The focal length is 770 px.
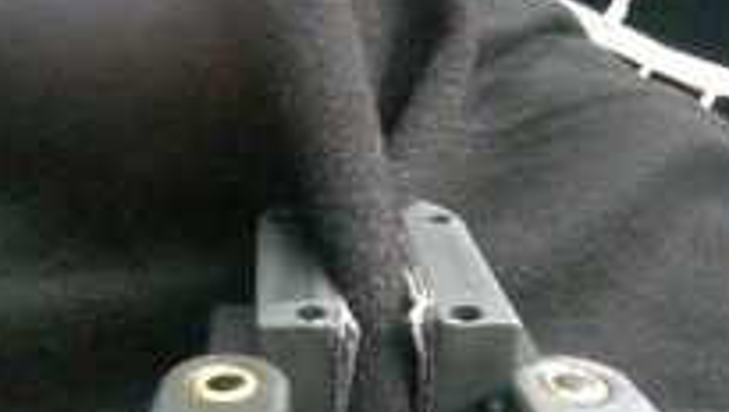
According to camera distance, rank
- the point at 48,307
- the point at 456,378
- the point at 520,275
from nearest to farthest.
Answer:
1. the point at 456,378
2. the point at 48,307
3. the point at 520,275

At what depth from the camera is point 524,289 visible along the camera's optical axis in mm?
129

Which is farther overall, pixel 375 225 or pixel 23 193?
pixel 23 193

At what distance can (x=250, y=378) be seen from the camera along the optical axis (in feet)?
0.239

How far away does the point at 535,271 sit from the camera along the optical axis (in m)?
0.132

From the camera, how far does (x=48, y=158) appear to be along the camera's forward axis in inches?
4.86

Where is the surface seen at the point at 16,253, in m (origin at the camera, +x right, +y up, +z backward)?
(-0.055, -0.008, -0.116)

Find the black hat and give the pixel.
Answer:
[240,115]

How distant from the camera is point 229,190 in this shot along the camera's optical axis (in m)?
0.115

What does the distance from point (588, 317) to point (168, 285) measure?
0.220 ft

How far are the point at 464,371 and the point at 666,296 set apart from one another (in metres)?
0.068

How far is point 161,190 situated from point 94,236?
0.044 ft

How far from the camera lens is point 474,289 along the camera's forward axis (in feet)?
0.284

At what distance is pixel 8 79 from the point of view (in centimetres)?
12.2

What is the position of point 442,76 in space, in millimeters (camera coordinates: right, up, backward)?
(13, 23, -138)

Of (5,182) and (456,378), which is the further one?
(5,182)

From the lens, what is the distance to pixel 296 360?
0.078m
